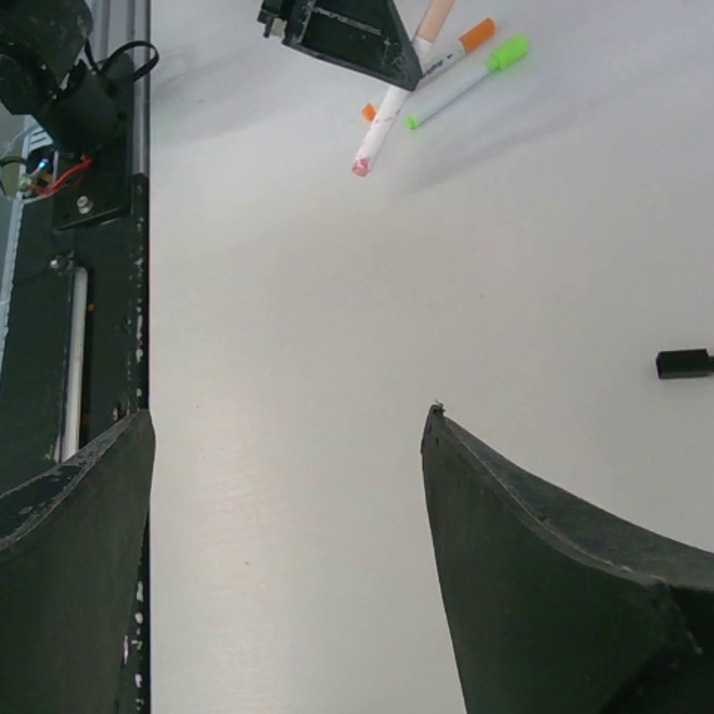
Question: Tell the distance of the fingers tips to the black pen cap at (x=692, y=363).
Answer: 28.4 cm

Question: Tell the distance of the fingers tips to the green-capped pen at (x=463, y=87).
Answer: 41.0 cm

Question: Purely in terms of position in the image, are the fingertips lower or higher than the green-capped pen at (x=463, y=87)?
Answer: lower

